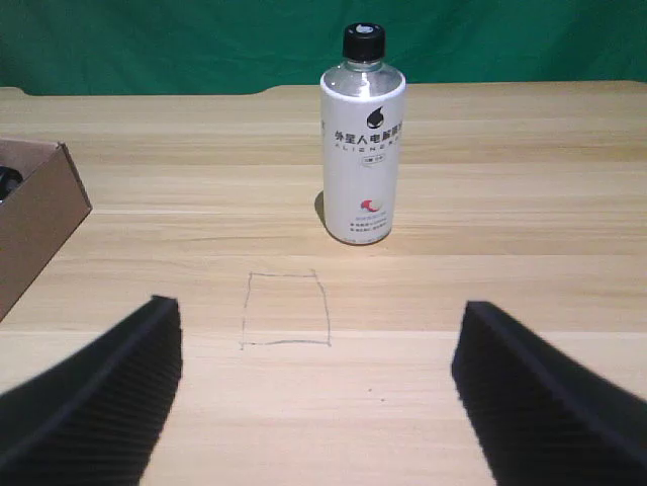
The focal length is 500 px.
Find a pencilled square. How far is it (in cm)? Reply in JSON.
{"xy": [285, 309], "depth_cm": 40.8}
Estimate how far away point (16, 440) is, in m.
0.062
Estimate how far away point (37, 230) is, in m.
0.432
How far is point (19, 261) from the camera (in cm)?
41.6
